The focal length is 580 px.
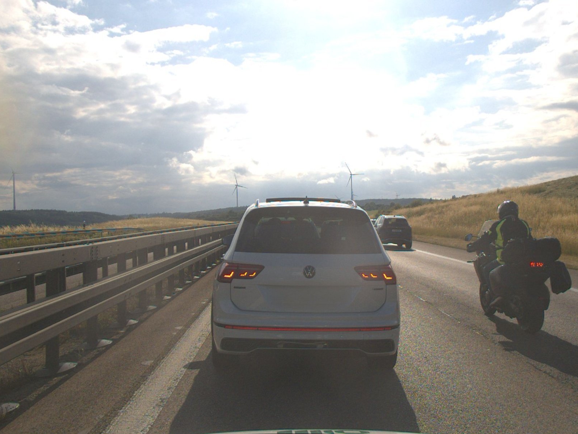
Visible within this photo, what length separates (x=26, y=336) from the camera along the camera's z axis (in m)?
4.65

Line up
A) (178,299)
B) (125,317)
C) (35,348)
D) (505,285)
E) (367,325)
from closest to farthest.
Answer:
(35,348) < (367,325) < (505,285) < (125,317) < (178,299)

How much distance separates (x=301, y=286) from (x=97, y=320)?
339 cm

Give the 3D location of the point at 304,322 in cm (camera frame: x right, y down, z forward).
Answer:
(14, 91, 526)

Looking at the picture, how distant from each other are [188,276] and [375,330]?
1199 centimetres

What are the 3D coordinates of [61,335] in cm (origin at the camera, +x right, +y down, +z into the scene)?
(-200, 100, 516)

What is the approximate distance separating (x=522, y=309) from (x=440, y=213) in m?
67.1

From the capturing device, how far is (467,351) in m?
6.64

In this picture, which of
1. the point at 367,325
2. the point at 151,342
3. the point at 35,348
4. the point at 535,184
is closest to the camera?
the point at 35,348

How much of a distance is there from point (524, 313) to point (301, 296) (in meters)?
4.11

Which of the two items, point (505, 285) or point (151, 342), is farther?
point (505, 285)

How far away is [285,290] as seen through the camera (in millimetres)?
5058

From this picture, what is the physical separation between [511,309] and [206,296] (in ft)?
18.5

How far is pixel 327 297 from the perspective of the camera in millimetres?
5121

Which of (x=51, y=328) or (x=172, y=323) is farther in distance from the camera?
(x=172, y=323)

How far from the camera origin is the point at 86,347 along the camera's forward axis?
7274 mm

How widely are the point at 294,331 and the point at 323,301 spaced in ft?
1.53

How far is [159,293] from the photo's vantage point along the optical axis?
11563 millimetres

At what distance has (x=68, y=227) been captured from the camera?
150ft

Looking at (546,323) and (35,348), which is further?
(546,323)

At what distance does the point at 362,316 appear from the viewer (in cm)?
503

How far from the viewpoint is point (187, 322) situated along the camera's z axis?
8380 mm

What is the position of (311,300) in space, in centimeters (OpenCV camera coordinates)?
(19, 68, 506)
